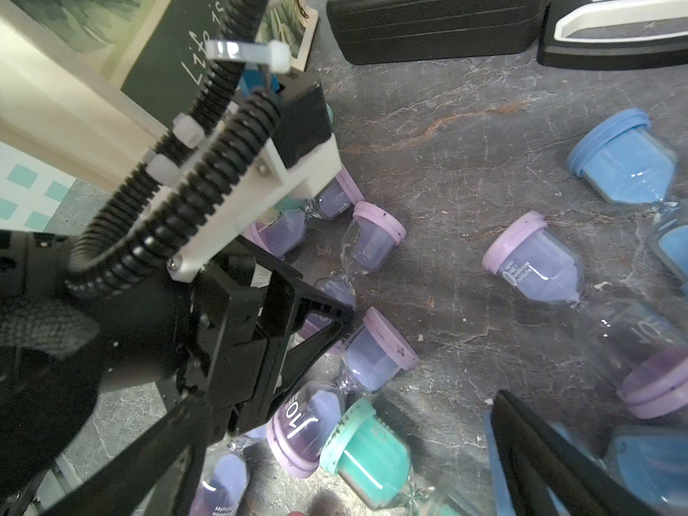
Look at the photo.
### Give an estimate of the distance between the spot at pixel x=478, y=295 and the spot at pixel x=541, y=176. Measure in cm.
Somewhere around 9.5 cm.

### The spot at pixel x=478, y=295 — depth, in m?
Its depth is about 0.198 m.

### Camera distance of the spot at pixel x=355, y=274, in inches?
The depth is 9.4 in.

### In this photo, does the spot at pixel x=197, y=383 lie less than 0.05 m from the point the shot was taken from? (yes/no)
No

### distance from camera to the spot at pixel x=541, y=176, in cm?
Depth: 20.5 cm.

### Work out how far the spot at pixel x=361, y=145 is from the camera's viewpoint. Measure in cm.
Around 28.3 cm.

